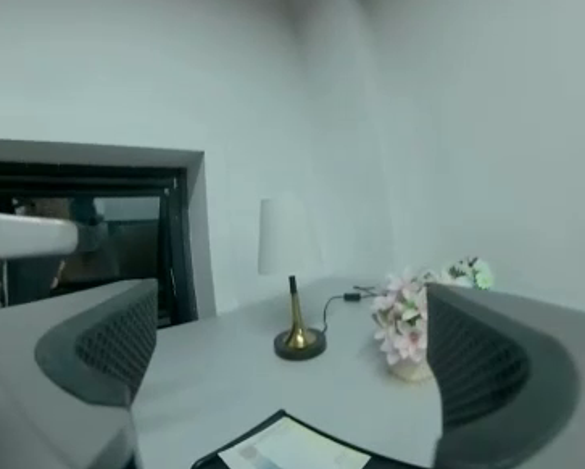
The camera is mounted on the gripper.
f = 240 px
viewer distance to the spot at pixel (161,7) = 67.1cm
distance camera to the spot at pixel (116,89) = 63.0cm
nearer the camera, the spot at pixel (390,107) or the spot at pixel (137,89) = The spot at pixel (137,89)
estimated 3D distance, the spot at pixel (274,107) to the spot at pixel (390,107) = 55.3cm
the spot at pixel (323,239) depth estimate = 122.4cm
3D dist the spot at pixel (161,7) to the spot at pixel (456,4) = 132.1cm
